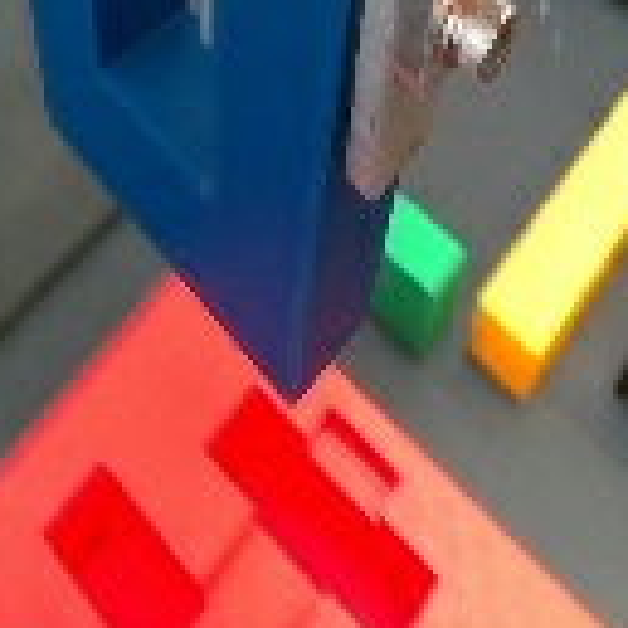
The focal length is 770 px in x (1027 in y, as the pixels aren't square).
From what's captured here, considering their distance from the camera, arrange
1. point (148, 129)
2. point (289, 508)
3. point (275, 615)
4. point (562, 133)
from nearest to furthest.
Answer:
point (148, 129) → point (275, 615) → point (289, 508) → point (562, 133)

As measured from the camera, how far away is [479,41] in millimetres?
114

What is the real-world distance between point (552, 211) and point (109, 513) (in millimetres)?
265

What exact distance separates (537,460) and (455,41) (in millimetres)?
318

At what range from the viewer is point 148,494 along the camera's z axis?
33.4 centimetres

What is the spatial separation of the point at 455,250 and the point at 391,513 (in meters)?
0.124

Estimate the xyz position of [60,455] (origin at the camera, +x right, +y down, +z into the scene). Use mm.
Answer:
(-113, 47, 339)

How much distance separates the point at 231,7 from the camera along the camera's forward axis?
0.138 m

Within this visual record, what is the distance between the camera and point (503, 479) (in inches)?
15.81

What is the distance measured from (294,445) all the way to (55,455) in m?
0.108

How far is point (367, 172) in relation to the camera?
0.455 feet

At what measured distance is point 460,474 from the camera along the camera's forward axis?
40.2 cm

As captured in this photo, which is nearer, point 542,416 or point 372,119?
point 372,119

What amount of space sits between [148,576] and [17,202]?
0.180 meters

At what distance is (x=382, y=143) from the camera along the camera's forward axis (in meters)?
0.134

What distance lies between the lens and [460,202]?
1.586 ft

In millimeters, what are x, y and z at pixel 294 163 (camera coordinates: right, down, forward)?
(-4, -22, 146)

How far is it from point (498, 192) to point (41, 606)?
1.062ft

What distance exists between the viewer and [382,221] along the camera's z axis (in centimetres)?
17.7

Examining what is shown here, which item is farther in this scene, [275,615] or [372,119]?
[275,615]

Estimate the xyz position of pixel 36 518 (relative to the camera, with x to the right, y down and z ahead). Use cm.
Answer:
(-12.0, 6.6, 32.7)

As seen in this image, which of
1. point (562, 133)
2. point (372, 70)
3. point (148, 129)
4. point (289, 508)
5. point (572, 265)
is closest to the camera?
point (372, 70)

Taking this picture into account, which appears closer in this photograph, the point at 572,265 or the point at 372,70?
the point at 372,70
